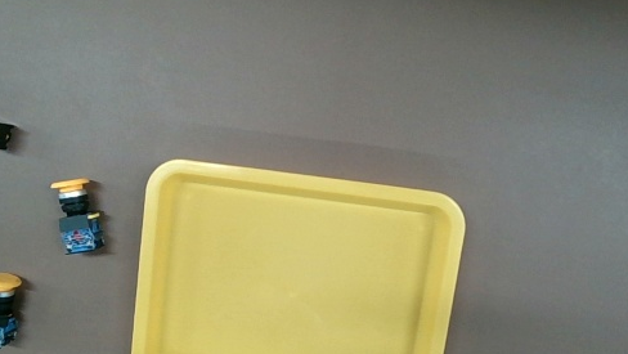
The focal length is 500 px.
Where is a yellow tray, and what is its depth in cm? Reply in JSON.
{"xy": [296, 294], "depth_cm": 55.4}
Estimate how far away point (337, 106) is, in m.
0.529
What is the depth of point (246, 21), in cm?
52.3
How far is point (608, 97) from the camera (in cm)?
51.6
